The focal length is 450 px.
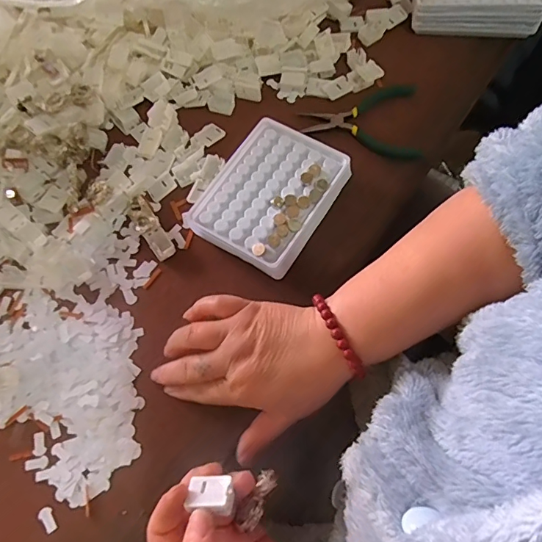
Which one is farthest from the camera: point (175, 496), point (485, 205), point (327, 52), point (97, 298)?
point (327, 52)

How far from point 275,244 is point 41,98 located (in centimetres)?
28.4

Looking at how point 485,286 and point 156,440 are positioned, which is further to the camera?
point 156,440

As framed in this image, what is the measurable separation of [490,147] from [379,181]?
13.3cm

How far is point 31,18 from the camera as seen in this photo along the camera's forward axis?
45.5 centimetres

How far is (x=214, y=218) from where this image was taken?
39.7 cm

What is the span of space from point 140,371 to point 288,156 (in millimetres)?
231

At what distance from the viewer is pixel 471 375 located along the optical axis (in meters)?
0.26

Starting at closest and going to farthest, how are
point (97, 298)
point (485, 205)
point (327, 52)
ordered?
point (485, 205) < point (97, 298) < point (327, 52)

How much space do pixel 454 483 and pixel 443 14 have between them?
1.534ft

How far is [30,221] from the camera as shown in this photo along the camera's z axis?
41.8 centimetres

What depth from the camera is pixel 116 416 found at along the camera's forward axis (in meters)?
0.36

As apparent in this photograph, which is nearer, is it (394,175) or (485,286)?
(485,286)

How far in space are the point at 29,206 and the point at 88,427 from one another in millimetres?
218

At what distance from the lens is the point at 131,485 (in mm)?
338

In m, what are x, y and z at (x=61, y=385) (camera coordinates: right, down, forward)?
(-0.169, 0.093, 0.364)

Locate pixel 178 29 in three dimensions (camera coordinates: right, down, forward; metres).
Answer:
(-0.098, -0.256, 0.478)

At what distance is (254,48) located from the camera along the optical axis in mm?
483

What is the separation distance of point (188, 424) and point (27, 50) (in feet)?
1.31

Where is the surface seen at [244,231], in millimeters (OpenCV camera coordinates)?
(-22, -34, 390)

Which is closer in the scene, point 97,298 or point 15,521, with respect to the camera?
point 15,521

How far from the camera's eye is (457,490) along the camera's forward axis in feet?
0.75

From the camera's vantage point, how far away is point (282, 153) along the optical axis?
0.42 meters
